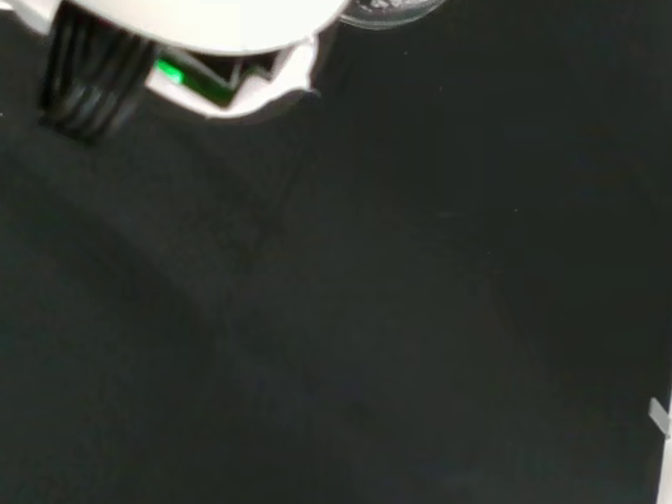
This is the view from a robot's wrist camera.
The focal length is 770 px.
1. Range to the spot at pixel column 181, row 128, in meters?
0.376 meters
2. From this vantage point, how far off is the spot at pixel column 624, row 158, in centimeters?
76.3 centimeters
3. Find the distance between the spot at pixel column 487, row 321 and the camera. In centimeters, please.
54.9 centimeters
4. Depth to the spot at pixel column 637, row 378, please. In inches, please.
28.1 inches
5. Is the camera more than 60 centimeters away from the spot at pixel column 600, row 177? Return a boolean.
true
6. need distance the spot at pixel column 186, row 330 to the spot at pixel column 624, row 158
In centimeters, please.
54.6 centimeters
